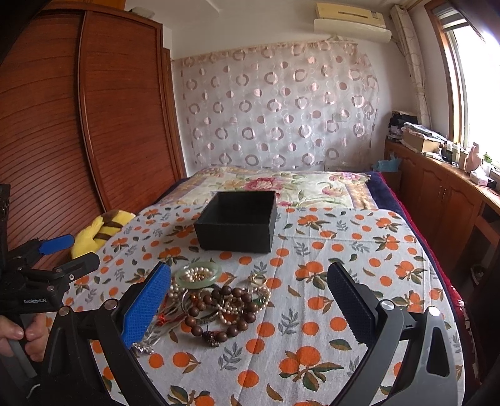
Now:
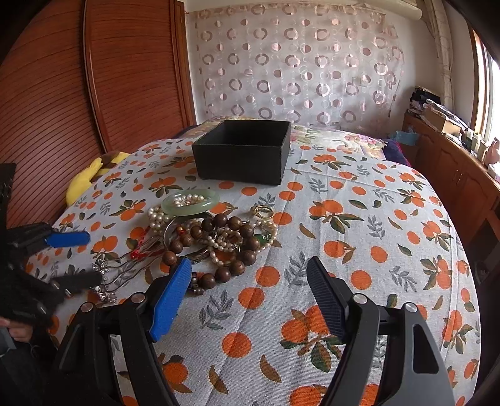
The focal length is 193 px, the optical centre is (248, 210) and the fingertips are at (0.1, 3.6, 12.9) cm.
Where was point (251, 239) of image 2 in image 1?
[251, 304]
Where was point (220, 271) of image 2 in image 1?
[230, 329]
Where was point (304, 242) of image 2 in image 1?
[292, 301]
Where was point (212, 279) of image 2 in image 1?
[225, 335]
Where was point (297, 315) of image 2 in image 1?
[290, 355]
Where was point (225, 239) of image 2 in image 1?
[230, 304]
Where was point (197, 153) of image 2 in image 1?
[198, 231]
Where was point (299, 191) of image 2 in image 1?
[286, 257]
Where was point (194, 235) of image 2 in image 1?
[206, 302]
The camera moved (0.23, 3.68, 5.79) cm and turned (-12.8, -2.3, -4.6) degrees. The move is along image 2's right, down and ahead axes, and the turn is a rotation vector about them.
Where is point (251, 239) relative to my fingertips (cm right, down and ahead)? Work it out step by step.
In image 1: (251, 304)
Lens distortion: too large to triangulate
Depth by eye ~ 17.3 cm
Right of the camera = (x - centre x) * depth / focal length = (251 - 248) * 17.3 / 193 = 0.3 cm
Down from the camera = (y - centre y) * depth / focal length = (239 - 210) * 17.3 / 193 = 2.6 cm
From the fingertips = (right, down, depth) - fingertips = (0.3, 2.6, 17.3) - (0.1, 3.6, 12.9) = (0.2, -1.0, 4.4) cm
Would closing now pinch that exact spot? no
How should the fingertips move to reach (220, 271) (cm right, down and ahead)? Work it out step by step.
In image 1: (230, 329)
Lens distortion: too large to triangulate
Depth by eye ~ 15.3 cm
Right of the camera ~ -2.4 cm
Down from the camera ~ 5.1 cm
From the fingertips = (right, down, depth) - fingertips = (-2.4, 5.1, 15.3) - (0.1, 3.6, 12.9) = (-2.5, 1.5, 2.4) cm
Would closing now pinch that exact spot? no
